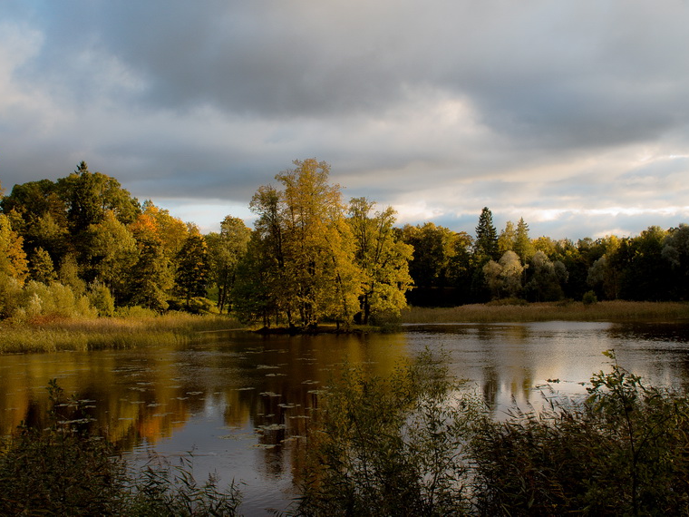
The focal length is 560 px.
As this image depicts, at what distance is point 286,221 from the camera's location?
1577 inches

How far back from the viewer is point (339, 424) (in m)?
7.22

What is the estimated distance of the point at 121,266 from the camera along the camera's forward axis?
171 ft

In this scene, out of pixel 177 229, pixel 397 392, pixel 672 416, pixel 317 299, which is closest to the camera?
pixel 672 416

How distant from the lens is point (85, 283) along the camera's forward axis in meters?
48.5

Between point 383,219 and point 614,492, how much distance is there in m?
41.3

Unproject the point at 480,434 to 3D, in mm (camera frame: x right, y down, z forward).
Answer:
(1847, 2377, 7615)

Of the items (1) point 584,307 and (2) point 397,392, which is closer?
(2) point 397,392

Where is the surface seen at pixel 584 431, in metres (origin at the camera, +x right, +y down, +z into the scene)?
(3.27, 2.35, 7.65)

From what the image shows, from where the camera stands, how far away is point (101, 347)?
29.2 m

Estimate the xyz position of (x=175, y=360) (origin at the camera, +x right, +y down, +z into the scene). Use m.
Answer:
(-7.22, 4.36, 24.05)

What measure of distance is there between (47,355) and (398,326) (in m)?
25.4

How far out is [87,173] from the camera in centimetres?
5718

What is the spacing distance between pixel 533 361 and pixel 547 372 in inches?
122

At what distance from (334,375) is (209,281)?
47.1 m

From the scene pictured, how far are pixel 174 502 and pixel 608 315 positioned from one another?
49.1 metres

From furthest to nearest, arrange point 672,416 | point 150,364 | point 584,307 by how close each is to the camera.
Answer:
point 584,307 → point 150,364 → point 672,416

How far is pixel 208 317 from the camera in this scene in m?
43.4

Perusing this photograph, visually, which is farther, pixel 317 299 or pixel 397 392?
pixel 317 299

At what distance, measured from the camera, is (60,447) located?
23.6 feet

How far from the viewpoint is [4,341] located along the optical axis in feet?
89.4

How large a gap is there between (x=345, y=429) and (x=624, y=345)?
23272 mm

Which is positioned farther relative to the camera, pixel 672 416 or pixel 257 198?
pixel 257 198
